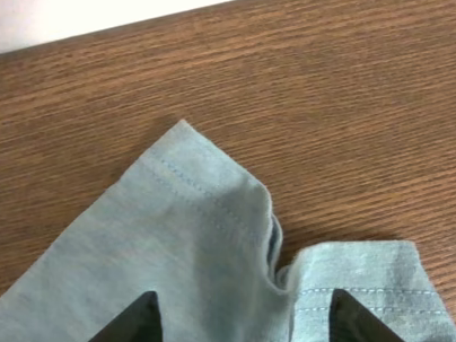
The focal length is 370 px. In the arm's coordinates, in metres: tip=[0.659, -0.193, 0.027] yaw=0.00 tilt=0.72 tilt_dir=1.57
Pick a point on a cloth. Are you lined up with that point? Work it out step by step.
Cloth: pixel (175, 236)
Spot straight below the gripper: (246, 303)
Error right in the image ≈ -0.024 m
Error up in the image ≈ 0.021 m
Image right, in the arm's axes = (cos(yaw), sin(yaw)) = (cos(0.00), sin(0.00)) = (1.000, 0.000)
Image up, in the arm's axes = (-sin(yaw), cos(yaw)) = (0.000, 1.000)
Move = error right × image right + error up × image up = -0.024 × (1.000, 0.000) + 0.021 × (0.000, 1.000) = (-0.024, 0.021) m
Target = tip + move = (0.659, -0.193) + (-0.024, 0.021) = (0.635, -0.172) m
Distance to move = √((-0.024)² + 0.021²) = 0.032 m
Lined up (within 0.02 m)? 0.032 ≥ 0.02, so no
